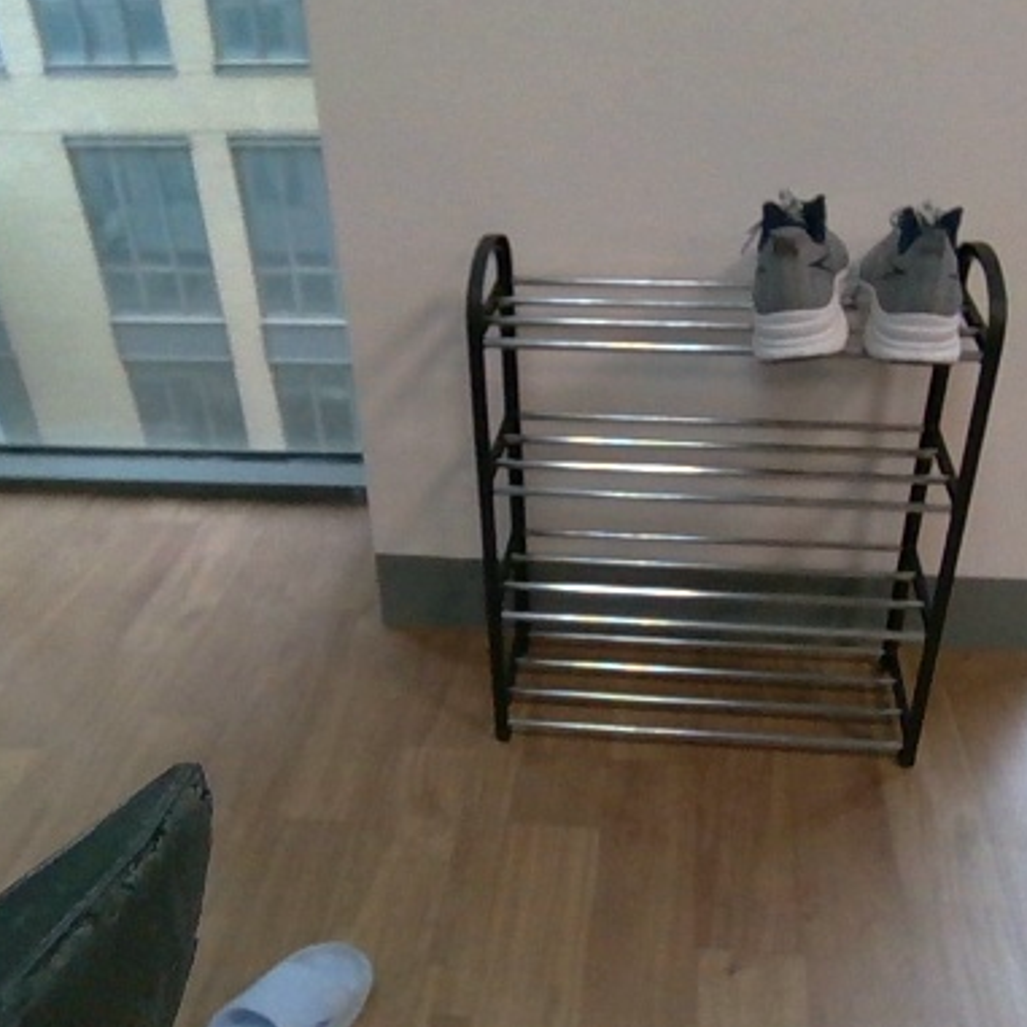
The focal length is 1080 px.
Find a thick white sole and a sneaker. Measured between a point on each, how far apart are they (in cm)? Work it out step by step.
Thick white sole: at (818, 332), depth ≈ 99.2 cm
Sneaker: at (804, 260), depth ≈ 95.5 cm
Difference across the image ≈ 6.1 cm
Depth difference = 99.2 − 95.5 = 3.7 cm
Total distance = √(difference across the image² + depth difference²) = √(6.1² + 3.7²) = 7.1 cm
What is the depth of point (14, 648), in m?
1.351
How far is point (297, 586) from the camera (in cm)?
145.8
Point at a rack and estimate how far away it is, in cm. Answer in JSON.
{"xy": [613, 656], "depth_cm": 133.1}
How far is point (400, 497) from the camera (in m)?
1.305
